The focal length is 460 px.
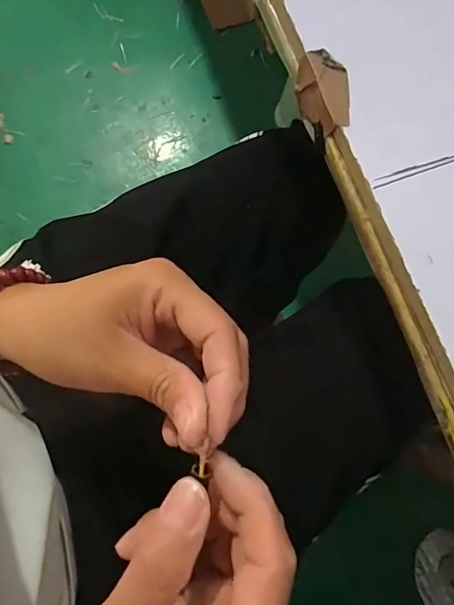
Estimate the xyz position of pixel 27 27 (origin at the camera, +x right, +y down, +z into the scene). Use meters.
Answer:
(-0.655, -0.907, 1.378)

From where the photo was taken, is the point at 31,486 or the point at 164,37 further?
the point at 164,37

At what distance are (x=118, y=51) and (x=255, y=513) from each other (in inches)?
47.81

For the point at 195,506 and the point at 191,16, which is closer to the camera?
the point at 195,506

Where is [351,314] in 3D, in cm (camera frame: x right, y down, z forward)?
(12.0, 0.6, 45.7)

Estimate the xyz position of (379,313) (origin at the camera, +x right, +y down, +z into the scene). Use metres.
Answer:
(0.144, 0.005, 0.444)

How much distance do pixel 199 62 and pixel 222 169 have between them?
0.791m

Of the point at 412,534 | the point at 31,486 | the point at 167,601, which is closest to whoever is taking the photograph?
the point at 167,601

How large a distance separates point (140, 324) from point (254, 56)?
3.563ft

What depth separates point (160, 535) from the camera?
0.187 metres

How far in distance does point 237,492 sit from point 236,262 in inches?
11.32

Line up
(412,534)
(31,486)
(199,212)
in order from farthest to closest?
1. (412,534)
2. (199,212)
3. (31,486)

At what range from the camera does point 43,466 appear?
1.039 feet

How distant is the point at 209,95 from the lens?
1056 mm

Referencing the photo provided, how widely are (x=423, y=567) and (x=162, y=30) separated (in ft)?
4.261

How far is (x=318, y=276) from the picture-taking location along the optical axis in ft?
1.714

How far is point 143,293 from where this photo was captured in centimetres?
20.7

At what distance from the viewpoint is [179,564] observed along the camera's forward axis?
18.3cm

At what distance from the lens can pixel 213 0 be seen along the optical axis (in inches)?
42.37

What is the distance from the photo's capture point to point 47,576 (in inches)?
11.50

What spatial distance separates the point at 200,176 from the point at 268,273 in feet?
0.392

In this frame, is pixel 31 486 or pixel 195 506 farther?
pixel 31 486

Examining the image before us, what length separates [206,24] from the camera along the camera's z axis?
1092 mm
